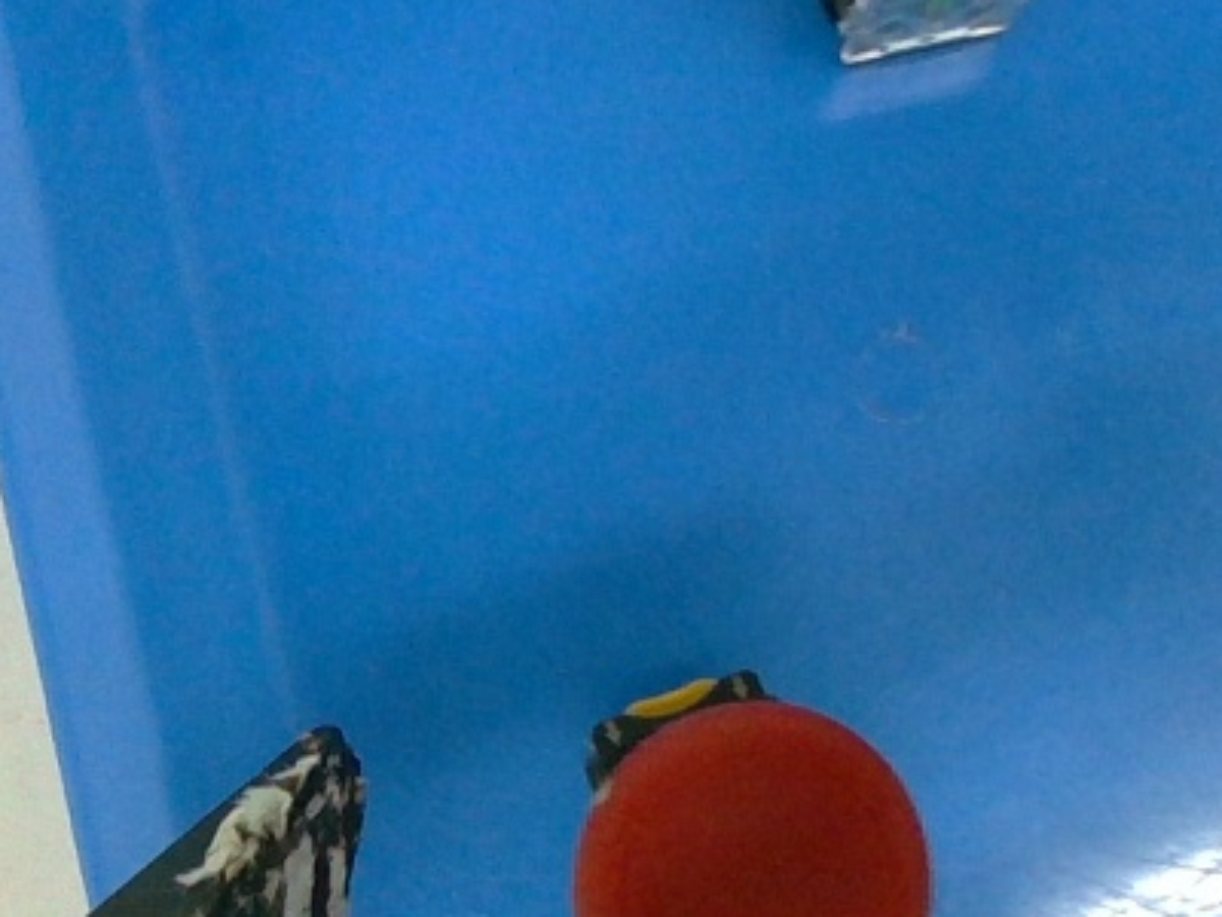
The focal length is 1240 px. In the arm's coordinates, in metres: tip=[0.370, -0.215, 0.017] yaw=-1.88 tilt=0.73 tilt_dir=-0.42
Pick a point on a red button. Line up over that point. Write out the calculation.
Red button: at (753, 881)
Going straight down, the gripper lands at: (830, 765)
Gap right in the picture ≈ -0.008 m
Gap up in the picture ≈ -0.011 m
Picture right, in the arm's axes = (cos(yaw), sin(yaw)) = (cos(-1.88), sin(-1.88)) = (-0.304, -0.953)
Picture up, in the arm's axes = (-sin(yaw), cos(yaw)) = (0.953, -0.304)
Move = gap right × picture right + gap up × picture up = -0.008 × (-0.304, -0.953) + (-0.011) × (0.953, -0.304) = (-0.008, 0.011) m
Goal = tip + move = (0.370, -0.215) + (-0.008, 0.011) = (0.362, -0.204) m
Distance to move = √((-0.008)² + 0.011²) = 0.014 m
Lined up already (within 0.02 m)? 0.014 < 0.02, so yes
